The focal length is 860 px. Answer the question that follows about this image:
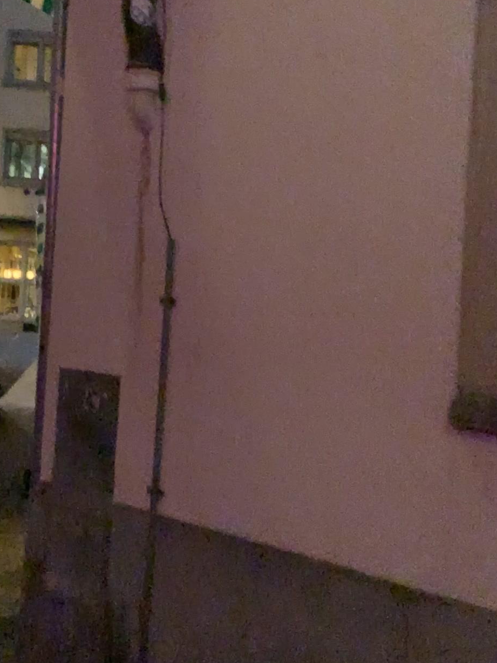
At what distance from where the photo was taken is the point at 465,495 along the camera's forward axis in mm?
2121

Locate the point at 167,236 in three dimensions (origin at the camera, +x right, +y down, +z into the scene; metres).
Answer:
(-0.26, -0.30, 2.69)

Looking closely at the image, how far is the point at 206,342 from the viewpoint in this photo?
260 centimetres

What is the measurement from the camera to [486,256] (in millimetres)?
2070

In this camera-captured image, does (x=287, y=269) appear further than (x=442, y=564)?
Yes

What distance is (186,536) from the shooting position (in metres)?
2.62

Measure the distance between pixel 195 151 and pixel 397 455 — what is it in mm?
1095

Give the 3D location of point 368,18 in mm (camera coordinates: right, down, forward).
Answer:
(325, -841, 2261)

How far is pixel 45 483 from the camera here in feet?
9.86

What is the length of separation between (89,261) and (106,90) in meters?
0.57

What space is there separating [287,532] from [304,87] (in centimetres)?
124

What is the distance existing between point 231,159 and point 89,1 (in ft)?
2.72

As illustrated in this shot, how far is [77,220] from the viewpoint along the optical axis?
292cm

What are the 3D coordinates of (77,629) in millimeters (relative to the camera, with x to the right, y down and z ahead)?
(-565, 980, 2906)

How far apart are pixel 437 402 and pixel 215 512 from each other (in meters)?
0.78

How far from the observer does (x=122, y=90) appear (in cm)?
276

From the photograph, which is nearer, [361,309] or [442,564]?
[442,564]

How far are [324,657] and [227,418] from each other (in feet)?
2.26

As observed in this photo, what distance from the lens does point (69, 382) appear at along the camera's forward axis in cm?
296

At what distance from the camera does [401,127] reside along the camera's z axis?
2.21m
